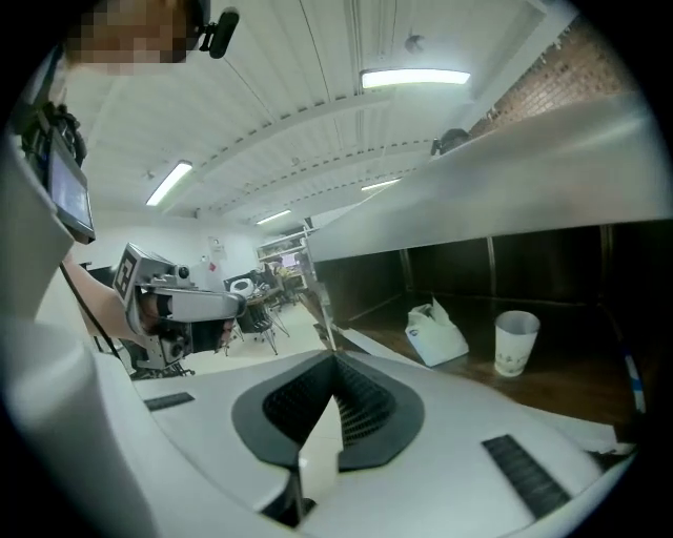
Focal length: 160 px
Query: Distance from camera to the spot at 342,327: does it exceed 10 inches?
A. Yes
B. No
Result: A
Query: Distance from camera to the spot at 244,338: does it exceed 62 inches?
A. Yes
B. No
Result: A
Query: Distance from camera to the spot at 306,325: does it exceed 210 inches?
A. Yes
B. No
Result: B
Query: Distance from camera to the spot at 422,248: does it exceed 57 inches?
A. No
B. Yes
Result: A
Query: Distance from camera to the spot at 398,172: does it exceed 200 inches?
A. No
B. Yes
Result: A
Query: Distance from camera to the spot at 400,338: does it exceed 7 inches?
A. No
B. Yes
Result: B
